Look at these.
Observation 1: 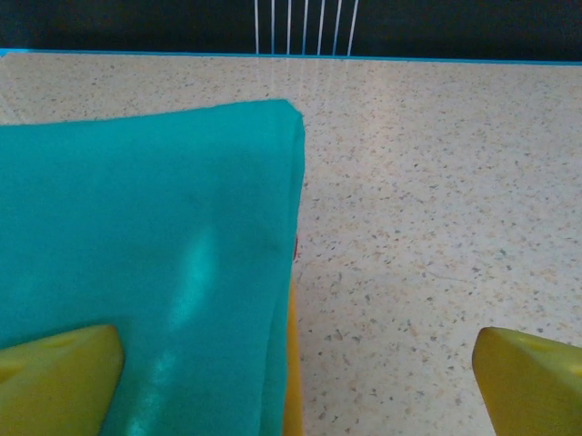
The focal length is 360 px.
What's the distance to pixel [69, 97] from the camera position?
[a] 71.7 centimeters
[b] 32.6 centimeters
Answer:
[b] 32.6 centimeters
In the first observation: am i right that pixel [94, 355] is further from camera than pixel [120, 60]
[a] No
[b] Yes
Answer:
[a] No
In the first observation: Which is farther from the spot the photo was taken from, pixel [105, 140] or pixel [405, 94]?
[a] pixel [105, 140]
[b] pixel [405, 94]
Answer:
[b] pixel [405, 94]
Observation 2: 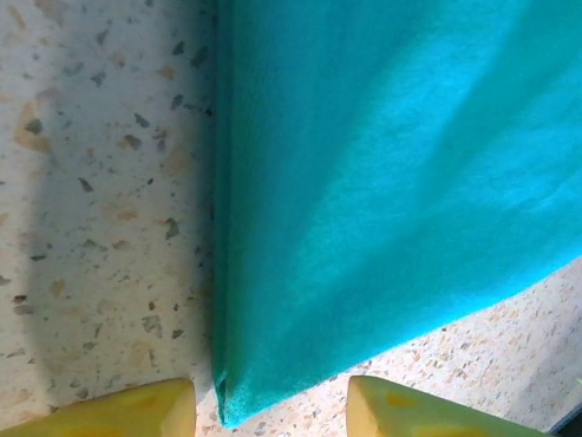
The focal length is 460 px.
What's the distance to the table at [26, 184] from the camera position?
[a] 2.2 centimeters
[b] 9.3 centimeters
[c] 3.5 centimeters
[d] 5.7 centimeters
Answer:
[d] 5.7 centimeters
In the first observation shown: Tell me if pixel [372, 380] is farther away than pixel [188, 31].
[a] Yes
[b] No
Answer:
[b] No
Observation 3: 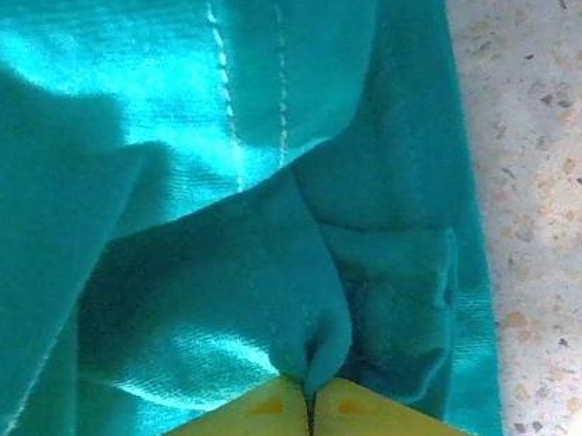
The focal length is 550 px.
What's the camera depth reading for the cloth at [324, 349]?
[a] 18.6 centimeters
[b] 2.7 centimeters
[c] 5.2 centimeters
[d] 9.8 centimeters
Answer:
[d] 9.8 centimeters
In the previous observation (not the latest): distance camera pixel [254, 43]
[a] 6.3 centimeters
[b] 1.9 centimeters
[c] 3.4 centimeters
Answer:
[a] 6.3 centimeters
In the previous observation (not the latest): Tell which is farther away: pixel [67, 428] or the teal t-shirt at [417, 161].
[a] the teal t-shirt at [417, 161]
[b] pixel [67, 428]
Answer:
[a] the teal t-shirt at [417, 161]
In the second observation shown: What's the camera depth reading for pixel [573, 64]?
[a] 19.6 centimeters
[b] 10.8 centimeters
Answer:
[b] 10.8 centimeters
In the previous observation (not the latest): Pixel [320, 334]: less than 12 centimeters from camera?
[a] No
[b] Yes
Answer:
[b] Yes
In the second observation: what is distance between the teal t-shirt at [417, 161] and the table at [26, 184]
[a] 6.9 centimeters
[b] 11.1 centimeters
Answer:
[a] 6.9 centimeters
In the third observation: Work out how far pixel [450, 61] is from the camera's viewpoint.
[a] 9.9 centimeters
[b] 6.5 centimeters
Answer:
[a] 9.9 centimeters
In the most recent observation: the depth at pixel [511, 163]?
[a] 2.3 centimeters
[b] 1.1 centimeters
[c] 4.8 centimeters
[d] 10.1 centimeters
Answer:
[d] 10.1 centimeters
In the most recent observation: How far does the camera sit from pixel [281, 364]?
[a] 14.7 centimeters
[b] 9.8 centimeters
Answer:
[b] 9.8 centimeters
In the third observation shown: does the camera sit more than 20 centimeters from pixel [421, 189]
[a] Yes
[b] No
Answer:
[b] No
